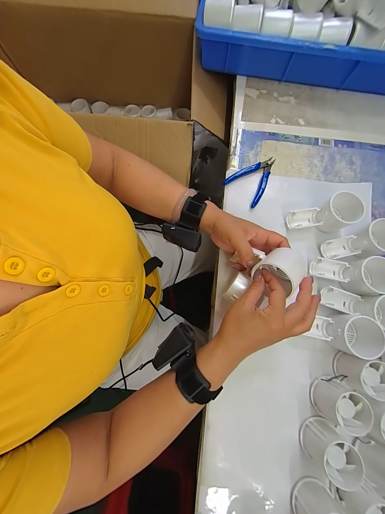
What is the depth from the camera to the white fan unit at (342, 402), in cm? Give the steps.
Opposite edges: (312, 383), (371, 428)
Actual size across the view: about 11.1 cm
Size in the image = sqrt((371 - 312)^2 + (428 - 383)^2) = 74 px
Focal length: about 190 px
Distance = focal length * actual size / size in the image = 190 * 11.1 / 74 = 28.5 cm
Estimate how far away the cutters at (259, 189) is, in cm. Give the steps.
Opposite edges: (223, 183), (275, 159)
Actual size across the view: about 11.8 cm
Size in the image = sqrt((275 - 223)^2 + (183 - 159)^2) = 57 px
Distance = focal length * actual size / size in the image = 190 * 11.8 / 57 = 39.3 cm
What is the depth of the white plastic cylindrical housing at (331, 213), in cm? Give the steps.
Opposite edges: (289, 229), (361, 200)
Actual size across the view: about 14.4 cm
Size in the image = sqrt((361 - 289)^2 + (229 - 200)^2) = 78 px
Distance = focal length * actual size / size in the image = 190 * 14.4 / 78 = 35.1 cm
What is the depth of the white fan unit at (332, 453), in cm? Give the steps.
Opposite edges: (303, 422), (361, 484)
Actual size across the view: about 11.9 cm
Size in the image = sqrt((361 - 303)^2 + (484 - 422)^2) = 85 px
Distance = focal length * actual size / size in the image = 190 * 11.9 / 85 = 26.6 cm
